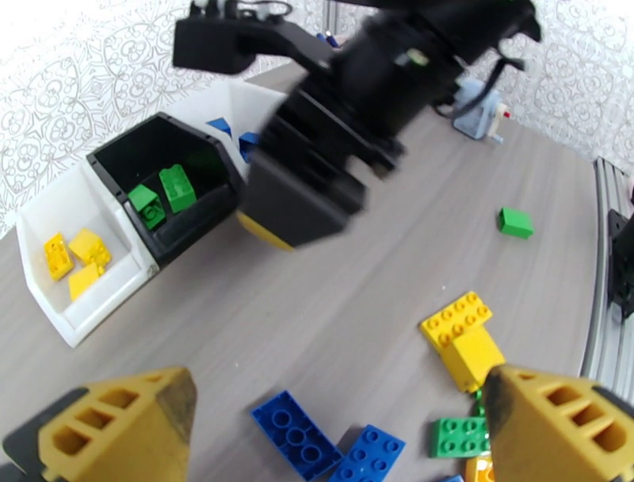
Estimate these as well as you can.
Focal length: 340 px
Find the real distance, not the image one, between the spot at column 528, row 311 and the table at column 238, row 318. 27.4 centimeters.
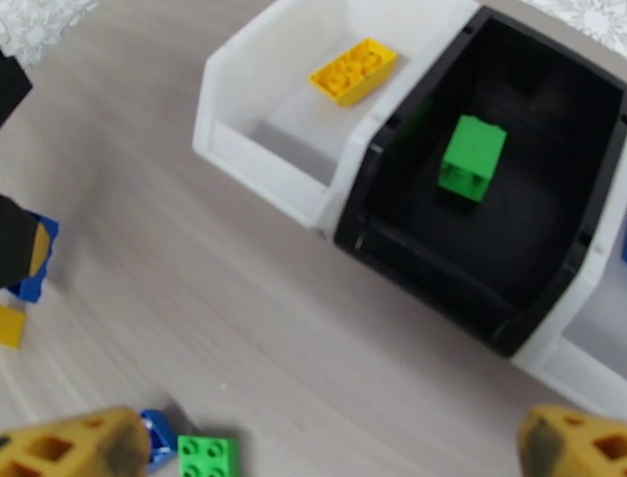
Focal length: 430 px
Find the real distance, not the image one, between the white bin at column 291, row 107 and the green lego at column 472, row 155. 14.4 centimeters.
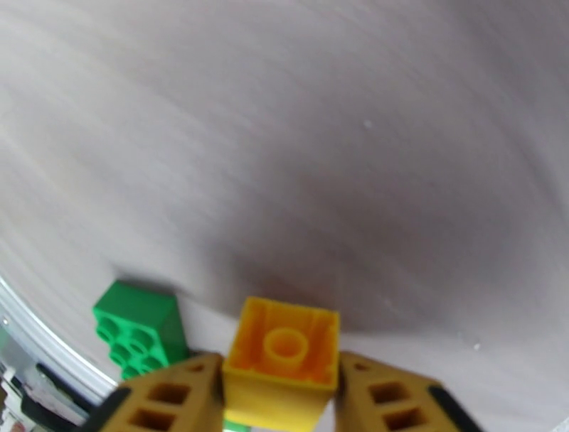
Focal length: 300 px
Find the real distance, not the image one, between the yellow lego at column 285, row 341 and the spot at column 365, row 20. 8.9 centimeters.
